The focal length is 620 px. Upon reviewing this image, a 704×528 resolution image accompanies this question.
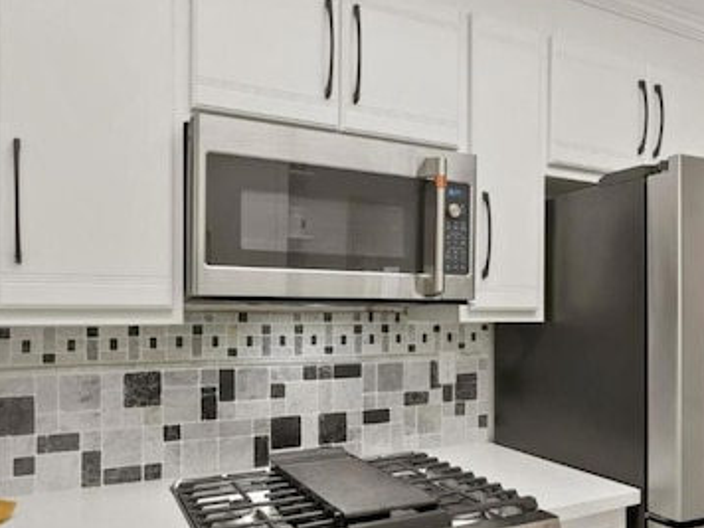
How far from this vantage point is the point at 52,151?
1.34 meters

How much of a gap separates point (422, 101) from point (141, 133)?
0.75m

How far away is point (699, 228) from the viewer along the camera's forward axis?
1581 millimetres

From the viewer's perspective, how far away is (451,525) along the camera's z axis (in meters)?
1.33

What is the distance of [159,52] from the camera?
145cm

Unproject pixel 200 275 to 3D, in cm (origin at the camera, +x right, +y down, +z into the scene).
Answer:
(-34, 3, 140)

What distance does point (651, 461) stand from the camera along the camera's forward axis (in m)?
1.59

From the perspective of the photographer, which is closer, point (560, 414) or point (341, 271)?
point (341, 271)

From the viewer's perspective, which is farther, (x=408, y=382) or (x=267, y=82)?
(x=408, y=382)

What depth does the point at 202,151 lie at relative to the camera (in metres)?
1.42

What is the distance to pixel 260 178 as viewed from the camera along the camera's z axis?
147 cm

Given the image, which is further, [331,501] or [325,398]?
[325,398]

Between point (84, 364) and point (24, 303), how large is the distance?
39 cm

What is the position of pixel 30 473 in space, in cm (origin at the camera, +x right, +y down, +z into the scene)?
(-81, 53, 156)

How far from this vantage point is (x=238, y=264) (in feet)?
4.71

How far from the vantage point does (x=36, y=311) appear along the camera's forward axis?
132 centimetres

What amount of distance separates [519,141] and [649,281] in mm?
567

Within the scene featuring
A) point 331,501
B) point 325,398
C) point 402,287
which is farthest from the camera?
point 325,398

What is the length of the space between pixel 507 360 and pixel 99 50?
1544 millimetres

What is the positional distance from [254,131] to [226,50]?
0.21 m

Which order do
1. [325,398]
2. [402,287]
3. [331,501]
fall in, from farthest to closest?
[325,398], [402,287], [331,501]

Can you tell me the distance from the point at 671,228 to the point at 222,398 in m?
1.29

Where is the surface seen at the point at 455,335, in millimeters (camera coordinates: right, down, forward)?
(366, 254, 2169)
